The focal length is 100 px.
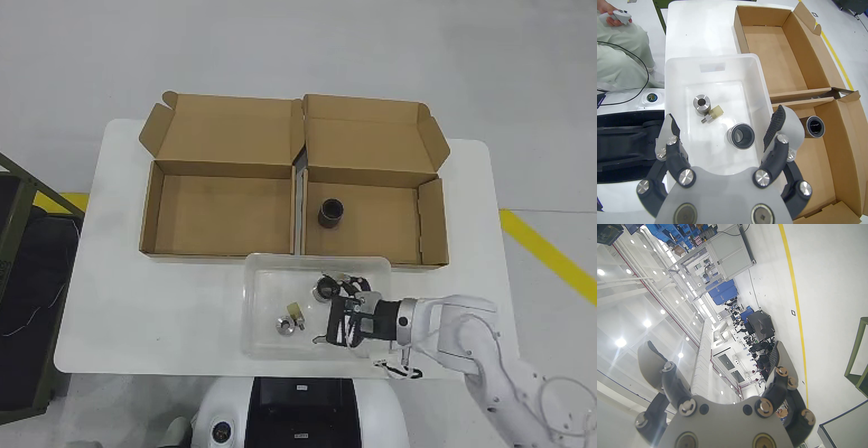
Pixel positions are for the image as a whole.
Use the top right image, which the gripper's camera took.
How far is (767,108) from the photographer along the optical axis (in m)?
0.197

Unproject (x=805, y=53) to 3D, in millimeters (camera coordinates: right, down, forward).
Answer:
(254, -178, 321)

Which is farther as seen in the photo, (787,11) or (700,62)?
(787,11)

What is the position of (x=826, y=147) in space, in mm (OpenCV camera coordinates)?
(290, 118, 283)

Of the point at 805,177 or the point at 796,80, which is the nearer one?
the point at 805,177

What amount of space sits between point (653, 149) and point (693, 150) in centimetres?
45.6

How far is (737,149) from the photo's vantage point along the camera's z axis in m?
0.260

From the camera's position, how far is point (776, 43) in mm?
371

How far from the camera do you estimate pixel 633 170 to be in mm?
485

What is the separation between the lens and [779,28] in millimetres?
397

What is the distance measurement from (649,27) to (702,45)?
126.4cm

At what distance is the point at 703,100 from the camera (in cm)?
23.4

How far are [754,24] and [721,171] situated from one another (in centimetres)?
50.8

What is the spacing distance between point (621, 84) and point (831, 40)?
2.548 metres

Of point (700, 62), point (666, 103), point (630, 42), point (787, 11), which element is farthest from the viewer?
point (630, 42)

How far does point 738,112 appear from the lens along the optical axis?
0.939 ft

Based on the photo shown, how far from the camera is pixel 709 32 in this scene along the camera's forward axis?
354 millimetres
